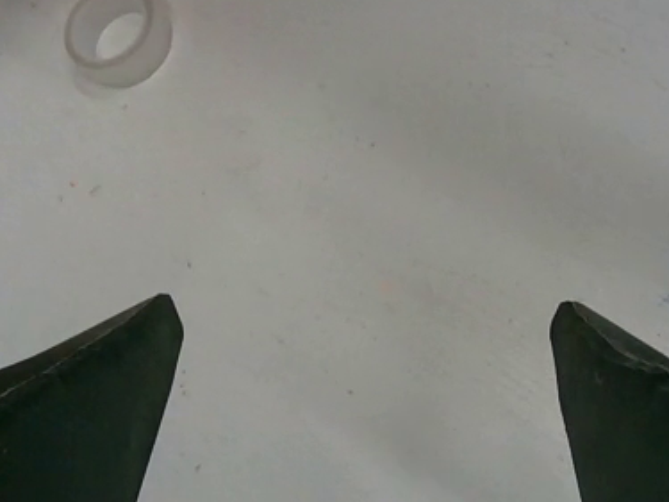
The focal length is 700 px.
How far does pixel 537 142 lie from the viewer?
29.8cm

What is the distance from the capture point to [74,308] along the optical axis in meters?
0.337

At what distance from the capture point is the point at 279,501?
286 millimetres

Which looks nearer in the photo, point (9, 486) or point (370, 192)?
point (9, 486)

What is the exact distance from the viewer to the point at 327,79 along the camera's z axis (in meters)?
0.335

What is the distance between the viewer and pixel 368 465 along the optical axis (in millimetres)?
280

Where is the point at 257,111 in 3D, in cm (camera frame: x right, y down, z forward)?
(-3.6, -6.7, 34.0)

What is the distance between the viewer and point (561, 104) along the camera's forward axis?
30.0cm

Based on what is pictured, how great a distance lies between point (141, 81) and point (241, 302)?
133mm

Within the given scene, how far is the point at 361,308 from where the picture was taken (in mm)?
299

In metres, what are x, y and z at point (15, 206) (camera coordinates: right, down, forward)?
(-0.159, -0.022, 0.363)

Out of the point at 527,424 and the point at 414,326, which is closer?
the point at 527,424

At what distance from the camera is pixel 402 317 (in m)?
0.293

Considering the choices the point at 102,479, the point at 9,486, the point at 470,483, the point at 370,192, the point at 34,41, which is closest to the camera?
the point at 9,486

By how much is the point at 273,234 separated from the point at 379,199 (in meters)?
0.050

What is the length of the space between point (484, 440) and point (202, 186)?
0.173m

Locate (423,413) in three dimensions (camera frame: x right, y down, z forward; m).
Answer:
(0.036, 0.065, 0.280)

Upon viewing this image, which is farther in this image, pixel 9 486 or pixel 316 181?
pixel 316 181

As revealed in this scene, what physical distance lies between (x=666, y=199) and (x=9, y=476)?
10.32 inches

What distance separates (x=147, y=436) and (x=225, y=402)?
0.557 ft

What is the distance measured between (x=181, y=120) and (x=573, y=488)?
0.244 metres

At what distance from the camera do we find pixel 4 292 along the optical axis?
35.0 centimetres

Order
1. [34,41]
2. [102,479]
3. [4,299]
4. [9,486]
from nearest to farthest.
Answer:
[9,486], [102,479], [4,299], [34,41]
